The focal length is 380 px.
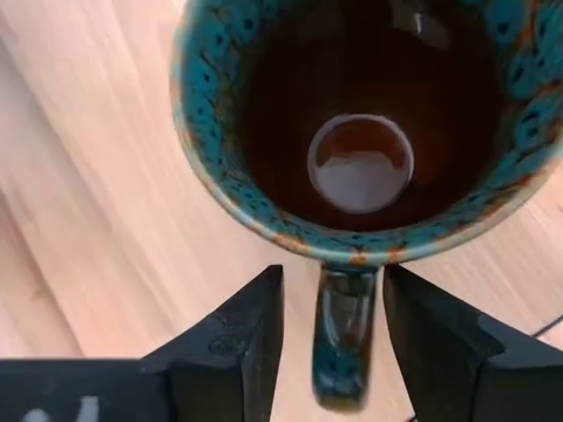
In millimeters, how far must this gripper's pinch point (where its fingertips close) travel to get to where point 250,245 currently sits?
106

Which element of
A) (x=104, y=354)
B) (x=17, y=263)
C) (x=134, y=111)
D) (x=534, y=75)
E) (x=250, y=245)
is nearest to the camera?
(x=534, y=75)

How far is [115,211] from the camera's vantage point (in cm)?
22.6

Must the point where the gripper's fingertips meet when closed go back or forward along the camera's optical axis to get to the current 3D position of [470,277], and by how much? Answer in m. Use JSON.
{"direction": "forward", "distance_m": 0.076}

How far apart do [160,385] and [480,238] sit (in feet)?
0.62

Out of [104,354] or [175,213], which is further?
[104,354]

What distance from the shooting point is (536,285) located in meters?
0.18

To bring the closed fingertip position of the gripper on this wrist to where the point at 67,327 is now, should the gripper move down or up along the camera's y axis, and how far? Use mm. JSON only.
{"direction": "down", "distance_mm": 62}

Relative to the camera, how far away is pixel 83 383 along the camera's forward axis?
36 mm

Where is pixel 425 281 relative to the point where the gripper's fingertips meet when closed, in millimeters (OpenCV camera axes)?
(18, -2, -18)

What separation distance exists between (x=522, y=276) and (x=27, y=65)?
0.31 meters

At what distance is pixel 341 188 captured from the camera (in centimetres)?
16.1

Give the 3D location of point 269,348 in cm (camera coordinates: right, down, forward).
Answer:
(-0.2, 2.9, 7.9)

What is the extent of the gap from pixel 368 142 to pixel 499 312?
4.17 inches

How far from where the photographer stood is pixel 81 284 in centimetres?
27.5

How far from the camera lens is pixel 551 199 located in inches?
8.74

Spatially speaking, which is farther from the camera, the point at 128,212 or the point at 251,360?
the point at 128,212

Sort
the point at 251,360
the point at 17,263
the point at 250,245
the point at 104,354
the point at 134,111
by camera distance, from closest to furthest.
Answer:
the point at 251,360 < the point at 250,245 < the point at 134,111 < the point at 104,354 < the point at 17,263

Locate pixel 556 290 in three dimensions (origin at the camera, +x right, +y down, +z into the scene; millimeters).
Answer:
(133, 38, 175)

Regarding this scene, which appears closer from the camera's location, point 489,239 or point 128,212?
point 489,239

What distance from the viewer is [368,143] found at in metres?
0.16

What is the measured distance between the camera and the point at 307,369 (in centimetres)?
19.3

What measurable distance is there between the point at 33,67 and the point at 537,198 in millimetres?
326

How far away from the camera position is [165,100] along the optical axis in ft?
0.75

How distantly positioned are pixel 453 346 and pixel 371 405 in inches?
5.47

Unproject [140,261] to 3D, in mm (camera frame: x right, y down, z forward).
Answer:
(-79, 29, 219)

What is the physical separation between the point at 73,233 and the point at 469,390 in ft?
0.93
